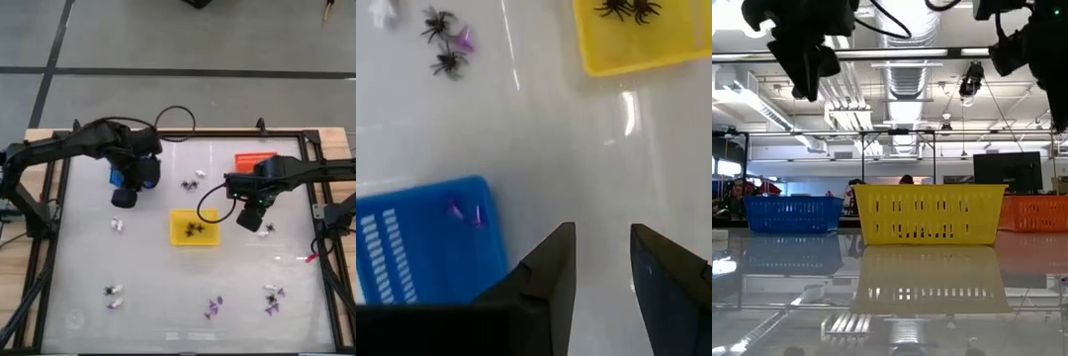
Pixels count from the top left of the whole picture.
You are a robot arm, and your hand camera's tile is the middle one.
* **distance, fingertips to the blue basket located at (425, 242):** 0.244 meters
